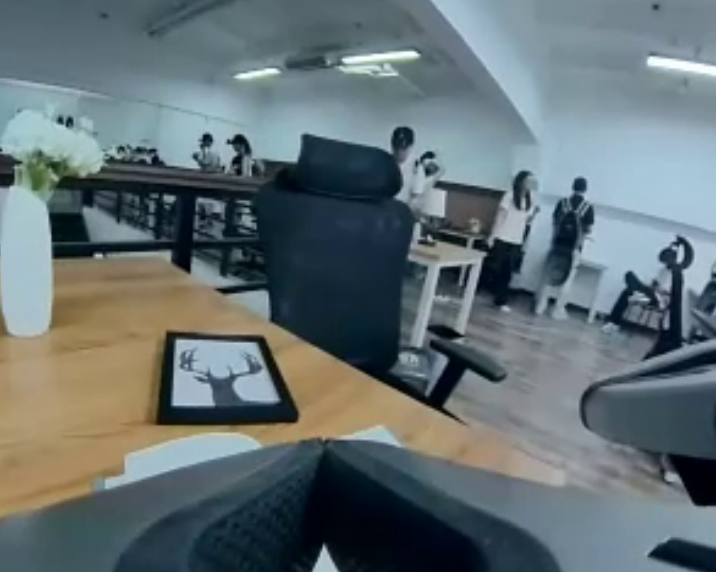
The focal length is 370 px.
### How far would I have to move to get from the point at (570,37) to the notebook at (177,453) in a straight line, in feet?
approx. 17.6 ft

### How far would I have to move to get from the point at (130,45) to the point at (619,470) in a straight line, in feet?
approx. 24.9 ft

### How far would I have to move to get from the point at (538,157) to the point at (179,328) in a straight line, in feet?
approx. 17.5 ft

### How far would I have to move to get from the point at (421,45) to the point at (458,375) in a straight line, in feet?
approx. 16.7 ft

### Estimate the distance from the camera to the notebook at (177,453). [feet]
approx. 1.0 ft

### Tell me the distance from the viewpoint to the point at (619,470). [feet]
approx. 5.3 ft

